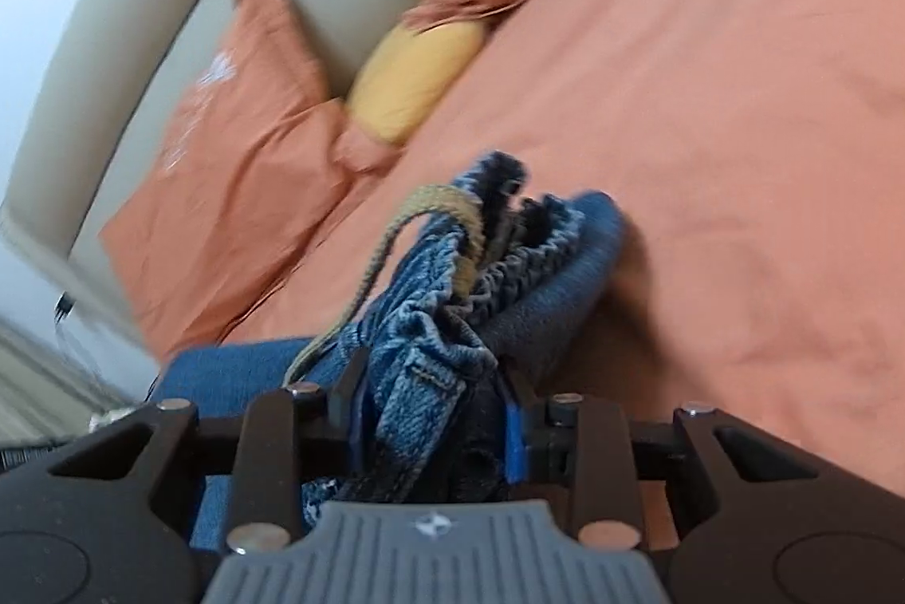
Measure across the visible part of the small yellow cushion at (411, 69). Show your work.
Physical size ~ 17.3 cm
Endpoints: (364, 129), (448, 23)
Size in the image = sqrt((448 - 364)**2 + (129 - 23)**2) = 135 px
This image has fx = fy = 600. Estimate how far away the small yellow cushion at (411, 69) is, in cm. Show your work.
Depth = focal length * physical size / size in the image = 600 * 17.3 / 135 = 76.9 cm
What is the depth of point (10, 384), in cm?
149.1
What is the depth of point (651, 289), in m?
0.249
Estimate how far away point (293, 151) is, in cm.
77.8
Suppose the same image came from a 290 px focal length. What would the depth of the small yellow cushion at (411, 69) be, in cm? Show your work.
Depth = focal length * physical size / size in the image = 290 * 17.3 / 135 = 37.2 cm
